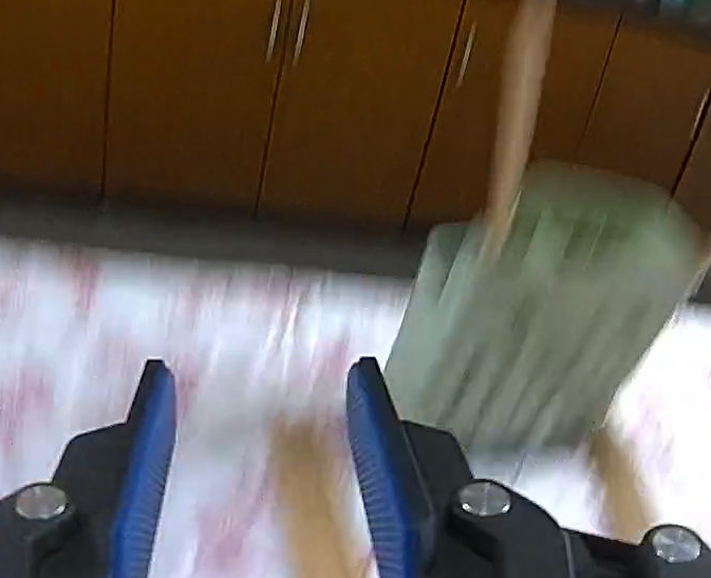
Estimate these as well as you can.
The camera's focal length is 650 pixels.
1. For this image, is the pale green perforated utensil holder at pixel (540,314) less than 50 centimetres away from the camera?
Yes
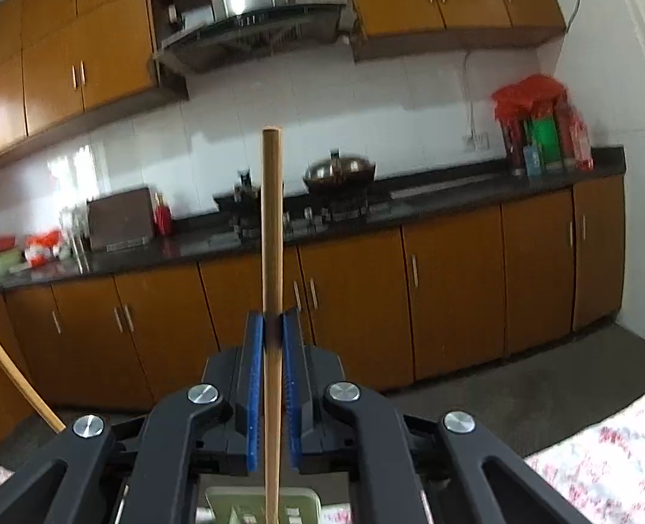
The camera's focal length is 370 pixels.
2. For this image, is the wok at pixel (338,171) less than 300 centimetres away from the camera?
Yes
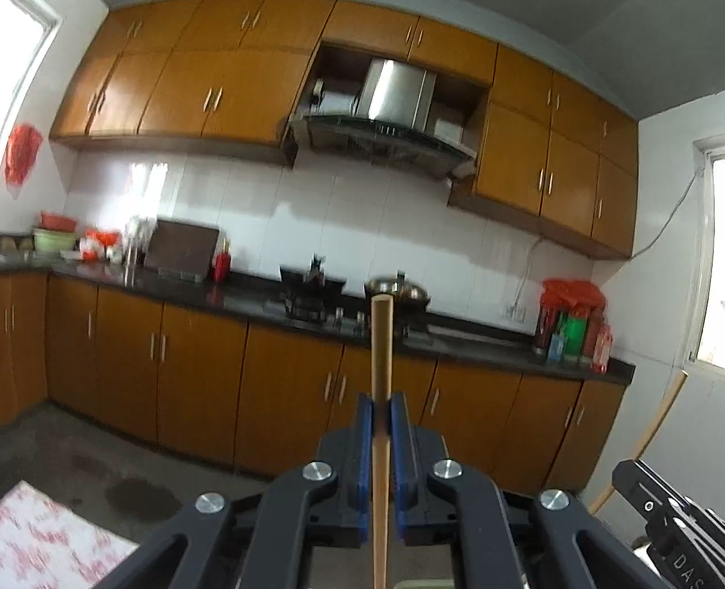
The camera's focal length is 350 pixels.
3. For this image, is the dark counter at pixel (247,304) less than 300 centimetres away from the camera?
Yes
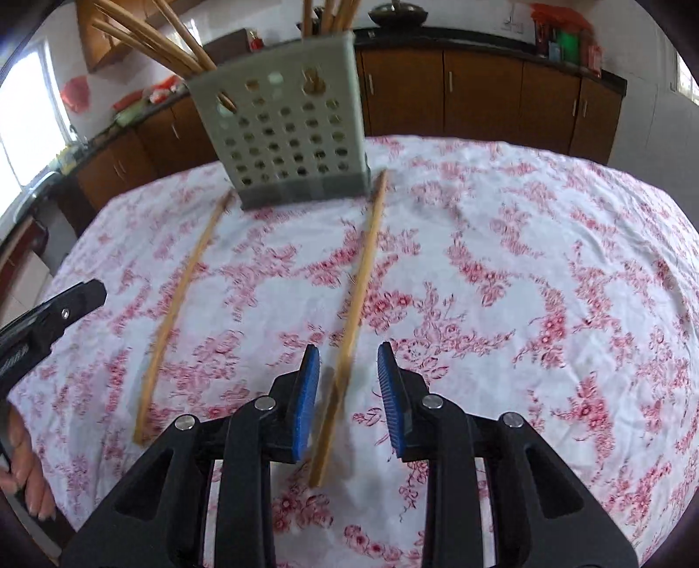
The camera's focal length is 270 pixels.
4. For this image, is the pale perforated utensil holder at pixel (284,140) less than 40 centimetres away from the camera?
Yes
